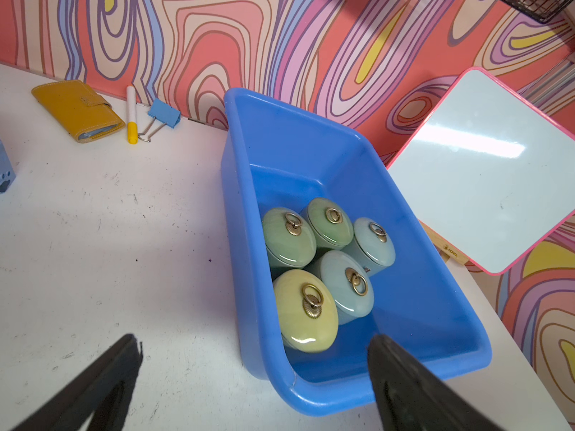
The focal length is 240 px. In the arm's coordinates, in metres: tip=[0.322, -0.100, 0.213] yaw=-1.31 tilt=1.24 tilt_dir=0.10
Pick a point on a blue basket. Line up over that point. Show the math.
Blue basket: at (298, 150)
Going straight down, the gripper lands at: (168, 404)
Error right in the picture ≈ 0.156 m
Error up in the picture ≈ 0.380 m
Picture right, in the arm's axes = (cos(yaw), sin(yaw)) = (cos(-1.31), sin(-1.31)) = (0.258, -0.966)
Picture up, in the arm's axes = (-sin(yaw), cos(yaw)) = (0.966, 0.258)
Move = error right * picture right + error up * picture up = 0.156 * (0.258, -0.966) + 0.380 * (0.966, 0.258) = (0.407, -0.053) m
New position = tip + move = (0.322, -0.100) + (0.407, -0.053) = (0.729, -0.153) m
Length of the move = sqrt(0.407^2 + (-0.053)^2) = 0.410 m
Lined up already (within 0.02 m)? 0.410 >= 0.02, so no
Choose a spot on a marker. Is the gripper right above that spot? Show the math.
Marker: at (130, 111)
Going straight down, the gripper lands at: (168, 404)
Error right in the picture ≈ -0.152 m
Error up in the picture ≈ 0.371 m
Picture right, in the arm's axes = (cos(yaw), sin(yaw)) = (cos(-1.31), sin(-1.31)) = (0.258, -0.966)
Picture up, in the arm's axes = (-sin(yaw), cos(yaw)) = (0.966, 0.258)
Move = error right * picture right + error up * picture up = -0.152 * (0.258, -0.966) + 0.371 * (0.966, 0.258) = (0.319, 0.243) m
New position = tip + move = (0.322, -0.100) + (0.319, 0.243) = (0.641, 0.143) m
Length of the move = sqrt(0.319^2 + 0.243^2) = 0.401 m
Lined up (within 0.02 m)? 0.401 >= 0.02, so no
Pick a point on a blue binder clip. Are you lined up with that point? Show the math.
Blue binder clip: at (164, 114)
Going straight down, the gripper lands at: (168, 404)
Error right in the picture ≈ -0.102 m
Error up in the picture ≈ 0.399 m
Picture right, in the arm's axes = (cos(yaw), sin(yaw)) = (cos(-1.31), sin(-1.31)) = (0.258, -0.966)
Picture up, in the arm's axes = (-sin(yaw), cos(yaw)) = (0.966, 0.258)
Move = error right * picture right + error up * picture up = -0.102 * (0.258, -0.966) + 0.399 * (0.966, 0.258) = (0.359, 0.201) m
New position = tip + move = (0.322, -0.100) + (0.359, 0.201) = (0.681, 0.101) m
Length of the move = sqrt(0.359^2 + 0.201^2) = 0.411 m
Lined up (within 0.02 m)? 0.411 >= 0.02, so no
